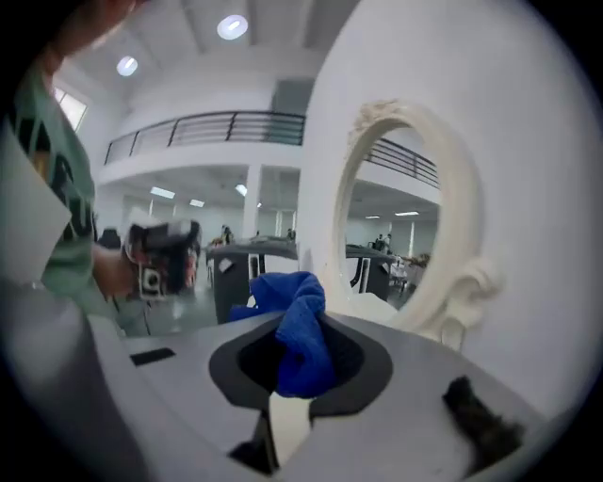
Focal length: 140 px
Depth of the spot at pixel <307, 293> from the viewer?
101 millimetres
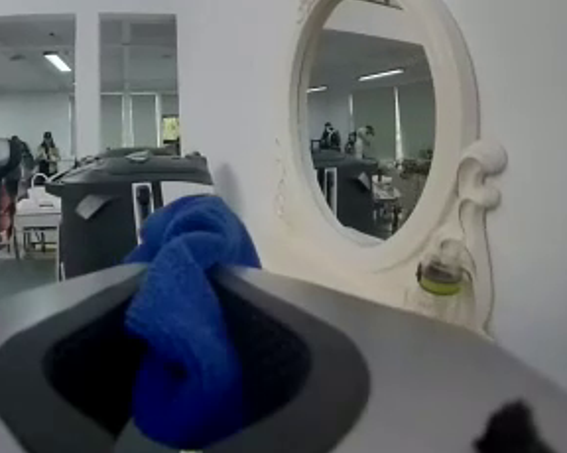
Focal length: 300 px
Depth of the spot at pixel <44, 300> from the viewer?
67 millimetres
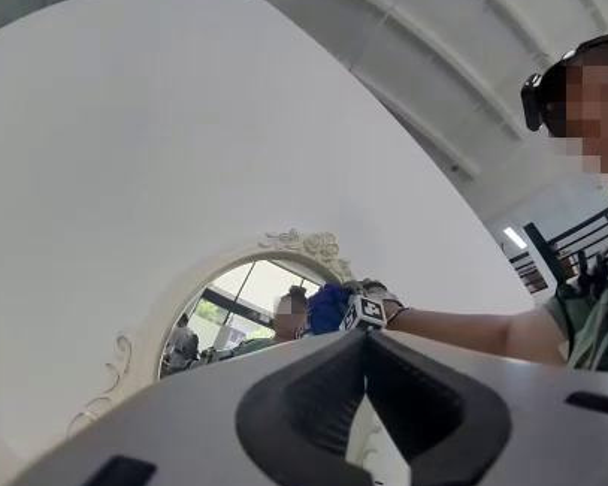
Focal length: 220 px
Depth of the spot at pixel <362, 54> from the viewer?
3617 millimetres
